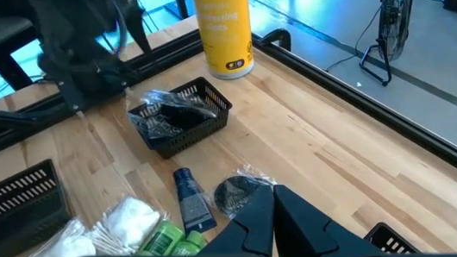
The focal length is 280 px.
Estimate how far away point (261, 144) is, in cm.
49.3
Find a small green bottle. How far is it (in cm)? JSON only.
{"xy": [189, 247], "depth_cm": 36.2}
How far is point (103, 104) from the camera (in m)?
0.60
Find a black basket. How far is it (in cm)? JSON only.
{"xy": [18, 210], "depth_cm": 43.9}
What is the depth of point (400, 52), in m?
1.91
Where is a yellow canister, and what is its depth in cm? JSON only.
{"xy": [222, 5], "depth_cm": 49.5}
